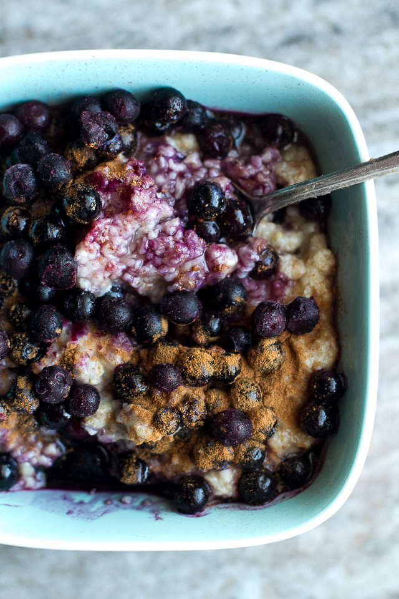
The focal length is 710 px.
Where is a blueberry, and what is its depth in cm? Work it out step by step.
Pixel: (100, 133)
Edge pixels: (83, 112), (117, 153)
Apparent size = sqrt((117 - 83)^2 + (153 - 112)^2) = 53 px
True size: about 1.5 cm
Depth = focal length * true size / apparent size = 710 * 1.5 / 53 = 20.1 cm
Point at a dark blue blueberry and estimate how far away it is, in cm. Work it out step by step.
Pixel: (57, 268)
Edge pixels: (54, 246), (60, 289)
Apparent size = sqrt((60 - 54)^2 + (289 - 246)^2) = 43 px
True size: about 1.2 cm
Depth = focal length * true size / apparent size = 710 * 1.2 / 43 = 19.8 cm
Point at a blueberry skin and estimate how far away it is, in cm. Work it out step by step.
Pixel: (191, 495)
Edge pixels: (184, 513), (198, 476)
Apparent size = sqrt((198 - 184)^2 + (513 - 476)^2) = 40 px
True size: about 1.1 cm
Depth = focal length * true size / apparent size = 710 * 1.1 / 40 = 19.5 cm
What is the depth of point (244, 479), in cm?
20.8
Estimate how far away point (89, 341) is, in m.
0.202
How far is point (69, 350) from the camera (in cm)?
20.0
